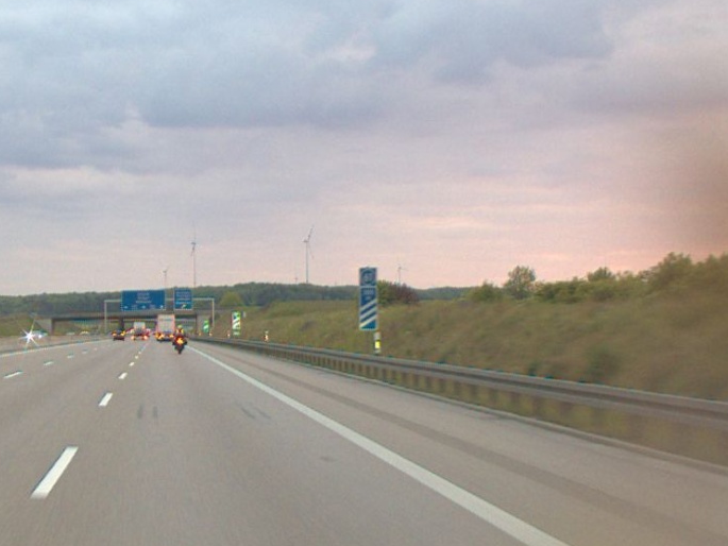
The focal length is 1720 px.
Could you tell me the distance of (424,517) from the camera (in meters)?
13.6

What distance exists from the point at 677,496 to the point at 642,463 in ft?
12.9

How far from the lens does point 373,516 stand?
13.8 m

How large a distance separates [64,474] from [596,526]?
6.21 metres

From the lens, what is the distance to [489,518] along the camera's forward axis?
45.0ft

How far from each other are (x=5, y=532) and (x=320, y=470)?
20.7 feet

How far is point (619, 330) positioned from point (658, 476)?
65.1 feet

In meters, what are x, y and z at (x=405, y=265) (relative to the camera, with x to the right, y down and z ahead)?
(1.46, -0.27, 62.74)

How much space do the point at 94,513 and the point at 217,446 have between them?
7745 millimetres

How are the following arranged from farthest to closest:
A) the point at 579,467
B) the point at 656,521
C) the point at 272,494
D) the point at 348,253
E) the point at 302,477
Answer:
the point at 348,253 → the point at 579,467 → the point at 302,477 → the point at 272,494 → the point at 656,521

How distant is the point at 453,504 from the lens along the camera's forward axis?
48.6ft

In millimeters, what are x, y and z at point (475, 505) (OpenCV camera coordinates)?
(942, 1884, 14760)

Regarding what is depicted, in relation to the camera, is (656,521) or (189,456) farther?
(189,456)

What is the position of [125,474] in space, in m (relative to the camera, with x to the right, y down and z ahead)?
(-2.43, 1.96, 17.37)

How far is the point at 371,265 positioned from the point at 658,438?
4029cm

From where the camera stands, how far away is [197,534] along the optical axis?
40.6ft

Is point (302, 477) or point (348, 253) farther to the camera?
point (348, 253)

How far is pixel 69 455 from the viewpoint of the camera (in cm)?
1962

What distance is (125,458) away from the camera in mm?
19181

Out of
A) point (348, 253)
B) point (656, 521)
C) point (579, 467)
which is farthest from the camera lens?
point (348, 253)

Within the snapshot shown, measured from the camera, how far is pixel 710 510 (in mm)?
14621

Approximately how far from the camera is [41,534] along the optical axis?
40.1ft
